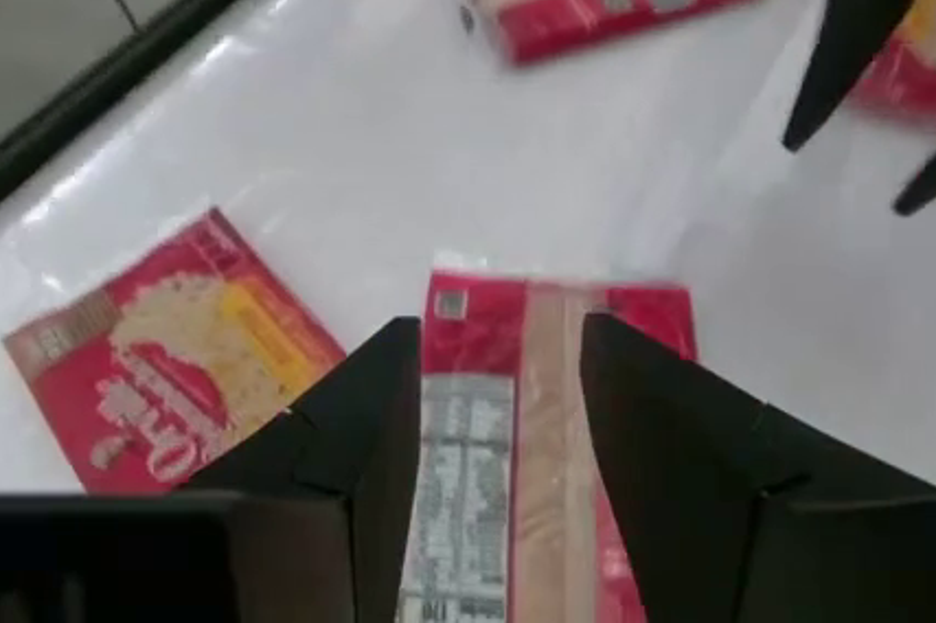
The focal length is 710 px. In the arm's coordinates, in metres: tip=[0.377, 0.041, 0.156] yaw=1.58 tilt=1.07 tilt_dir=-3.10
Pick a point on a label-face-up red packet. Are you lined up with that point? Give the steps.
Label-face-up red packet: pixel (514, 553)
Where the gripper would land if it went straight down: (504, 602)
Gap right in the picture ≈ 0.003 m
Gap up in the picture ≈ 0.014 m
Picture right, in the arm's axes = (cos(yaw), sin(yaw)) = (cos(1.58), sin(1.58)) = (-0.009, 1.000)
Picture up, in the arm's axes = (-sin(yaw), cos(yaw)) = (-1.000, -0.009)
Move = gap right × picture right + gap up × picture up = 0.003 × (-0.009, 1.000) + 0.014 × (-1.000, -0.009) = (-0.014, 0.003) m
Target = tip + move = (0.377, 0.041) + (-0.014, 0.003) = (0.363, 0.044) m
Distance to move = √((-0.014)² + 0.003²) = 0.014 m
Lined up (within 0.02 m)? 0.014 < 0.02, so yes
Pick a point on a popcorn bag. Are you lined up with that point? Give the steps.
Popcorn bag: pixel (163, 367)
Where the gripper would land if it went straight down: (504, 602)
Gap right in the picture ≈ -0.128 m
Gap up in the picture ≈ 0.087 m
Picture right, in the arm's axes = (cos(yaw), sin(yaw)) = (cos(1.58), sin(1.58)) = (-0.009, 1.000)
Picture up, in the arm's axes = (-sin(yaw), cos(yaw)) = (-1.000, -0.009)
Move = gap right × picture right + gap up × picture up = -0.128 × (-0.009, 1.000) + 0.087 × (-1.000, -0.009) = (-0.086, -0.129) m
Target = tip + move = (0.377, 0.041) + (-0.086, -0.129) = (0.291, -0.088) m
Distance to move = √((-0.086)² + (-0.129)²) = 0.155 m
Lined up (within 0.02 m)? 0.155 ≥ 0.02, so no
